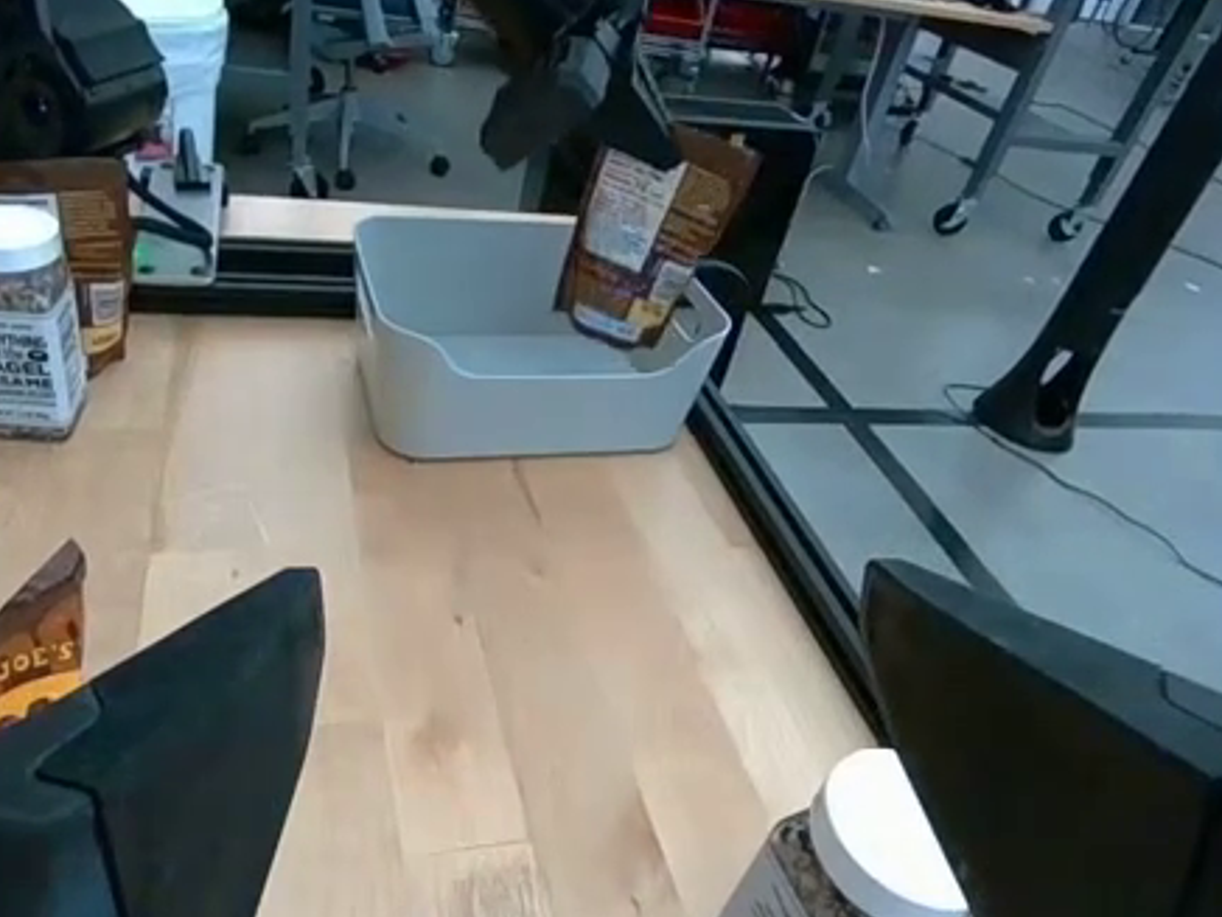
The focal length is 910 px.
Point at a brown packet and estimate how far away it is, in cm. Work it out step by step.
Location: (654, 211)
Edge pixels: (591, 335), (694, 130)
Size in pixels = √((694 - 591)² + (335 - 130)²) = 229 px
Actual size ≈ 12.2 cm
Depth = focal length · actual size / size in pixels = 910 · 12.2 / 229 = 48.5 cm
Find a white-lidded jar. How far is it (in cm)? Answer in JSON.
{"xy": [12, 287], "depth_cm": 40.0}
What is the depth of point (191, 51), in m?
1.952
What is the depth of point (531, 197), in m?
2.504
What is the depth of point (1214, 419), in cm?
257.2
